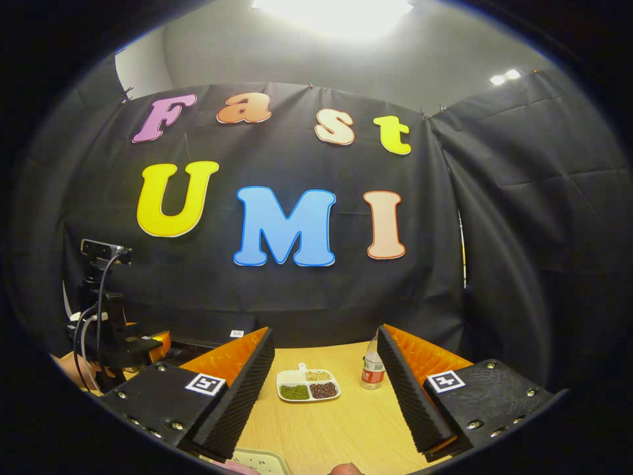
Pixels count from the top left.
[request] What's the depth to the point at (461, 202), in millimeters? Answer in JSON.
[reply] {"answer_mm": 819}
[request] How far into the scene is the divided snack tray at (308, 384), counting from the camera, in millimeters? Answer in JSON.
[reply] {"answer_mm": 411}
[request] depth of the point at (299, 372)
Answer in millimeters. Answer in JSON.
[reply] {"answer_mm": 467}
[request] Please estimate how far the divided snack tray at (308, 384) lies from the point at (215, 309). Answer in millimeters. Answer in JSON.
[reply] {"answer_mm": 386}
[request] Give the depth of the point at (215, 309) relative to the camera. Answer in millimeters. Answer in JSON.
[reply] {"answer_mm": 590}
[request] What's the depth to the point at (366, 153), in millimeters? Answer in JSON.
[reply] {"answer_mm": 806}
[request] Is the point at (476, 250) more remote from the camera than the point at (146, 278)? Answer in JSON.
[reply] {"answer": true}
